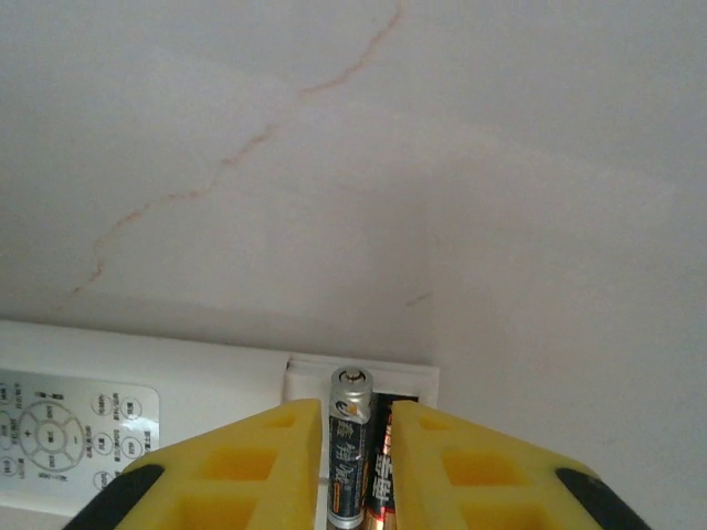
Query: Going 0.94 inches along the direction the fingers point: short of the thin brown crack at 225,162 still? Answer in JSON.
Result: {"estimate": true}
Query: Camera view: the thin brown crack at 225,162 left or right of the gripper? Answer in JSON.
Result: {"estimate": "left"}
